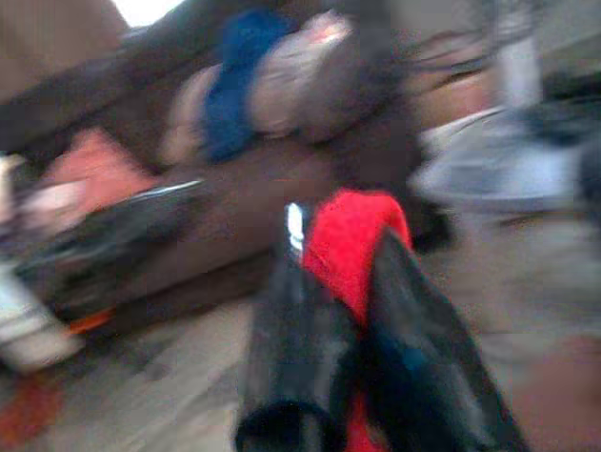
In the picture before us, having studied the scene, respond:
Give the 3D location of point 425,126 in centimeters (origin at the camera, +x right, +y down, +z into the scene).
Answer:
(28.0, -22.4, 86.5)

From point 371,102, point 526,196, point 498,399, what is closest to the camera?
point 498,399

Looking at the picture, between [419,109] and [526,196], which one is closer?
[526,196]

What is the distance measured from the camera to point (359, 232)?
6.8 cm

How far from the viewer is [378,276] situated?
0.063 meters

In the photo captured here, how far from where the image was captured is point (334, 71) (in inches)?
34.62

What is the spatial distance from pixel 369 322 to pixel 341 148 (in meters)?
0.869

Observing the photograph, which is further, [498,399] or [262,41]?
[262,41]

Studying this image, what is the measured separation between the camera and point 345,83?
34.14 inches

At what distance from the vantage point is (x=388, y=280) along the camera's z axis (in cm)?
6.2

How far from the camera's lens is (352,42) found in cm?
86.4

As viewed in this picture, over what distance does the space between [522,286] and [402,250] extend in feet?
2.781

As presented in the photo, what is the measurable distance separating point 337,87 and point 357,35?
15.0 centimetres

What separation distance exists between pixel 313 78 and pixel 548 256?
66.4 centimetres

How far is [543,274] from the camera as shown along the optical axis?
82.6cm

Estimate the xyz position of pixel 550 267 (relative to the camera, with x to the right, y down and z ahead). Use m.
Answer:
(0.548, 0.091, 0.842)

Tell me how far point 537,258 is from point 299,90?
656mm

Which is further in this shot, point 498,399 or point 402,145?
point 402,145

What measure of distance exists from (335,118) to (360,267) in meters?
0.849

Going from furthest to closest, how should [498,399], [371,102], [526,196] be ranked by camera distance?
1. [371,102]
2. [526,196]
3. [498,399]

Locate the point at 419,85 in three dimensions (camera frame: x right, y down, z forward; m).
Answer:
(0.258, -0.305, 0.831)

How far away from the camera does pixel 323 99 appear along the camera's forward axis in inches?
34.98

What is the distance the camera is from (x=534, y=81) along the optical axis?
0.626 m
